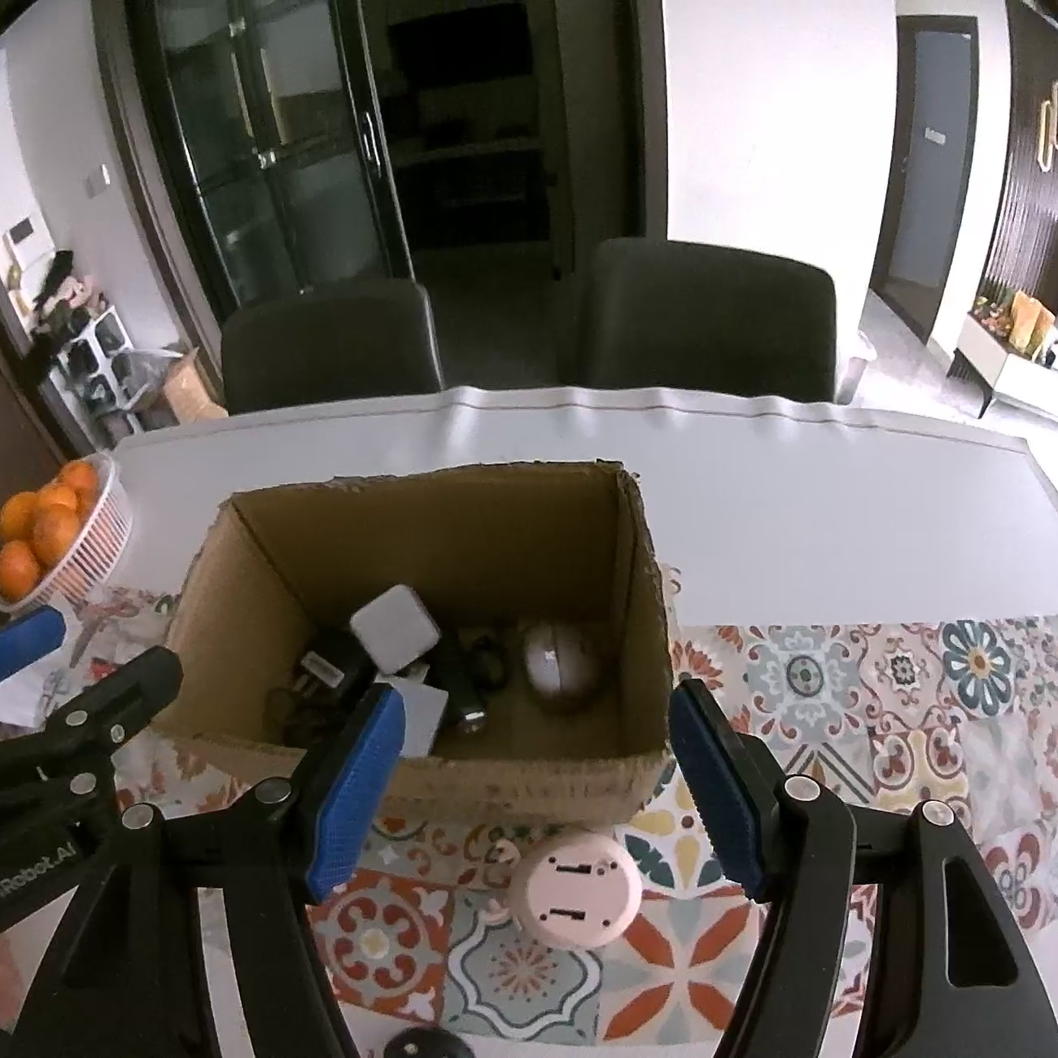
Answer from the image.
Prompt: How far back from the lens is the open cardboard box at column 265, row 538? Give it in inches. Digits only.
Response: 11.1

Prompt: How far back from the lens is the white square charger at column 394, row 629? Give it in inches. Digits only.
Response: 11.6

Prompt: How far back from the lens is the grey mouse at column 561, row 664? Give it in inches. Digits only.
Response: 12.0

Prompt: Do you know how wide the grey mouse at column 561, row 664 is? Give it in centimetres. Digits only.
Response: 4.8

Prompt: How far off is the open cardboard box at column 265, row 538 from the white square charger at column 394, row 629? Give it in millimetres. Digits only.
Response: 101

